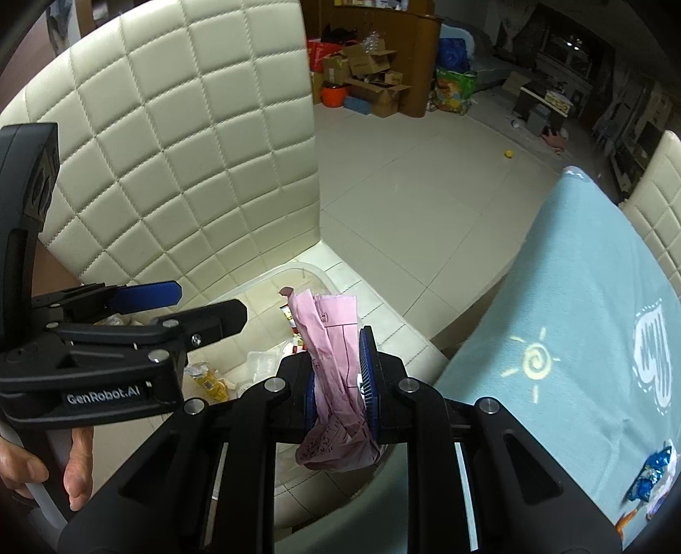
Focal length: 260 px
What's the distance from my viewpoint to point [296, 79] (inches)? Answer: 9.5
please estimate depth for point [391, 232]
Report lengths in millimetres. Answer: 1140
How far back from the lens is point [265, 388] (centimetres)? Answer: 7.4
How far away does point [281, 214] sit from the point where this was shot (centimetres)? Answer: 40.0
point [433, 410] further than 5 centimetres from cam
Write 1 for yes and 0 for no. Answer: 1
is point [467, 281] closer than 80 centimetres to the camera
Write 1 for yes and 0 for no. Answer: 0
